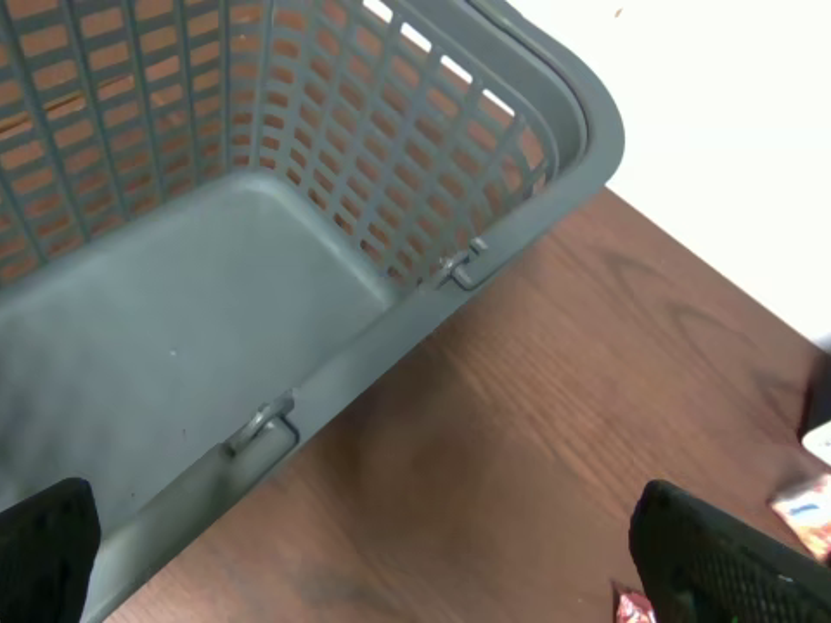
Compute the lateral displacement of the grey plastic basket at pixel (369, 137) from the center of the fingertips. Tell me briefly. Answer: Best guess: 6 millimeters to the right.
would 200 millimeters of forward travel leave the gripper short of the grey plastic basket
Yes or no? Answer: Yes.
